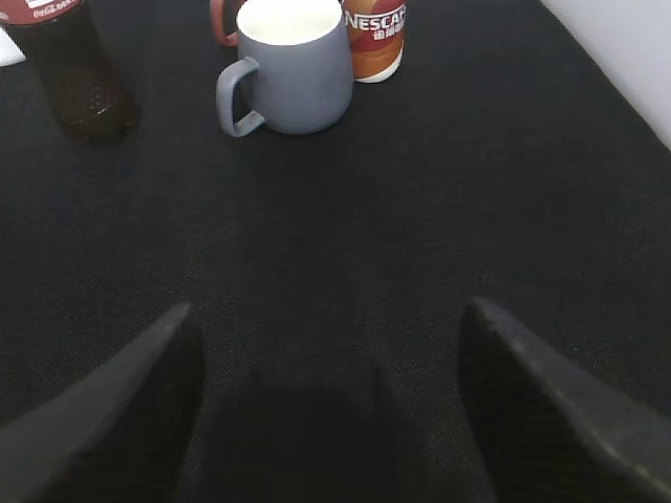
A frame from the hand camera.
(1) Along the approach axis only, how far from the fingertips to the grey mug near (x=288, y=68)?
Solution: Around 0.205 m forward.
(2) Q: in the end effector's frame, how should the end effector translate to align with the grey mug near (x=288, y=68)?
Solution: Just 0.021 m left and 0.037 m up.
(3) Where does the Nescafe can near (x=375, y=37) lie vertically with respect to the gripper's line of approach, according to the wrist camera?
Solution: Just 0.050 m up.
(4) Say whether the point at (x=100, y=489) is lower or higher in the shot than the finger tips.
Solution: The point at (x=100, y=489) is lower in the shot.
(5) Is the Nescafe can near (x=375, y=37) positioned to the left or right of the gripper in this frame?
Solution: Right, judging by the image.
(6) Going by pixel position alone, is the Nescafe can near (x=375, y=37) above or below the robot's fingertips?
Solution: In the picture, the Nescafe can near (x=375, y=37) is above the robot's fingertips.
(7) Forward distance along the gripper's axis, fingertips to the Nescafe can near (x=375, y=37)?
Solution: That'd be 0.254 m.
